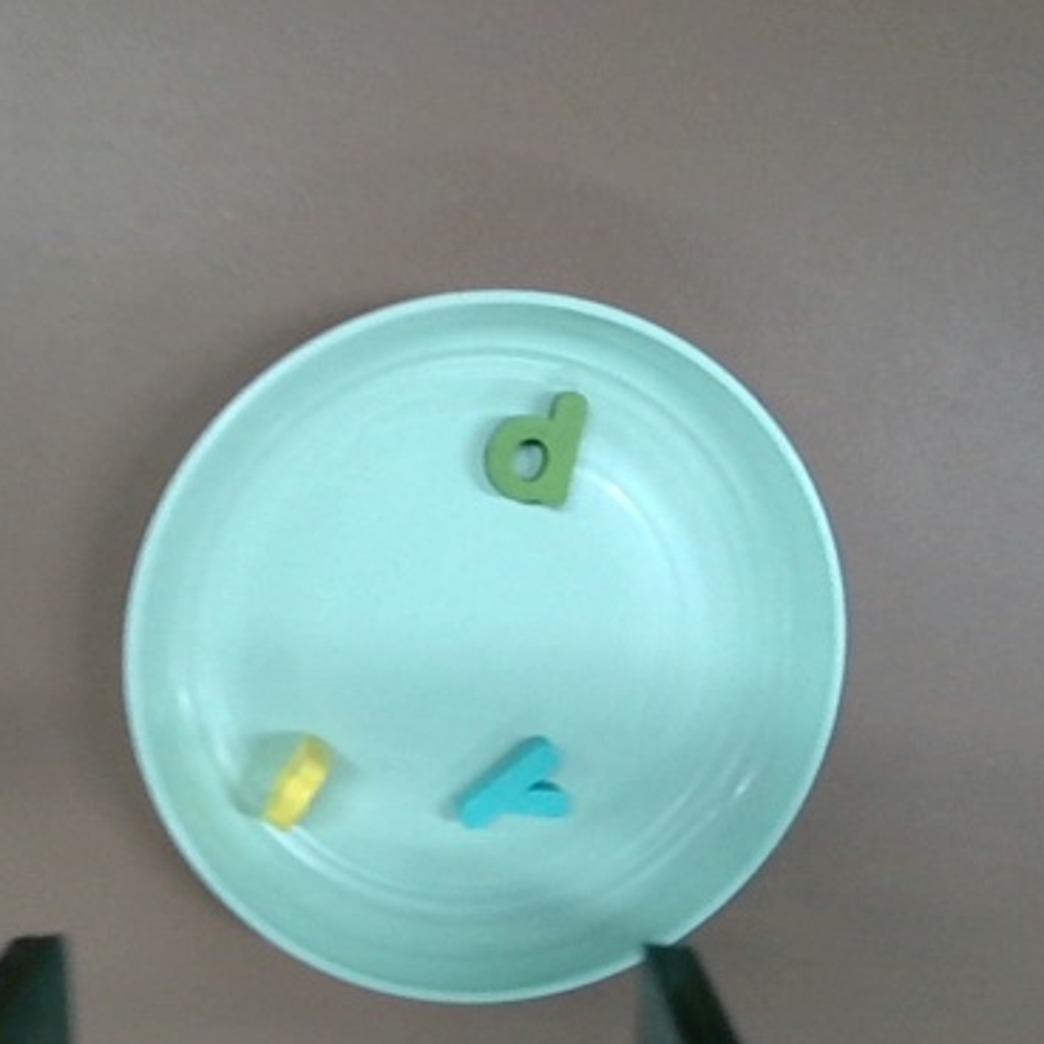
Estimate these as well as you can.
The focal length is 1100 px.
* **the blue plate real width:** 198 mm
